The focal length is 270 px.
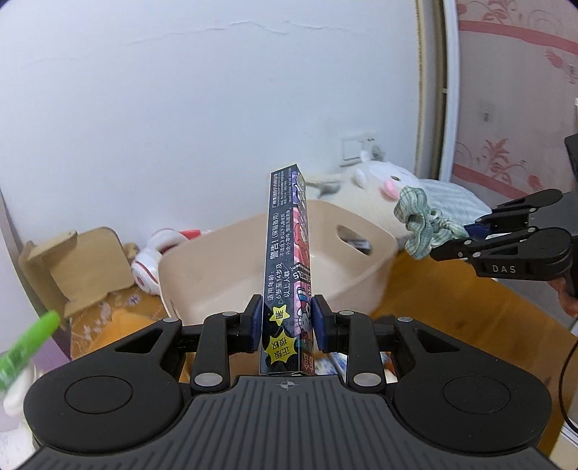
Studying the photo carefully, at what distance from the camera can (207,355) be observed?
72 mm

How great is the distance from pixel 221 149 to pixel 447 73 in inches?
32.14

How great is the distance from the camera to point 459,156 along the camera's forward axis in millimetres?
755

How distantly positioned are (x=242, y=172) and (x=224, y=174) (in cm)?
4.2

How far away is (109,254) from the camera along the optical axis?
403mm

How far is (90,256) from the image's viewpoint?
0.389 m

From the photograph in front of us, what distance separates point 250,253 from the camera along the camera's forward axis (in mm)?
438

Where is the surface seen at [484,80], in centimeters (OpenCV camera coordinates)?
(59.9, -48.2, 55.7)

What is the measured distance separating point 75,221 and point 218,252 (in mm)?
304

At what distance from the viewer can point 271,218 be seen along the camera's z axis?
0.595ft

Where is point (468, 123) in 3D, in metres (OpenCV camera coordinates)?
(0.583, -0.369, 0.679)

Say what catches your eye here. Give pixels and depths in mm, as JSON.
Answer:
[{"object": "long cartoon-printed cardboard box", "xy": [287, 274], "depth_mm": 145}]

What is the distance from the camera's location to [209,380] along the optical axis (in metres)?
0.061

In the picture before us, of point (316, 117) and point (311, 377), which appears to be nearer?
point (311, 377)

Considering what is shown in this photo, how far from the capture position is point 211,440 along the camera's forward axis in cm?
4.1

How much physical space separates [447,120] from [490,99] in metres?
0.183

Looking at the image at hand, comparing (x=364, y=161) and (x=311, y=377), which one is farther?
(x=364, y=161)

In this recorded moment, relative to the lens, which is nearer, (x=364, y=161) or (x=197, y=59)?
(x=197, y=59)
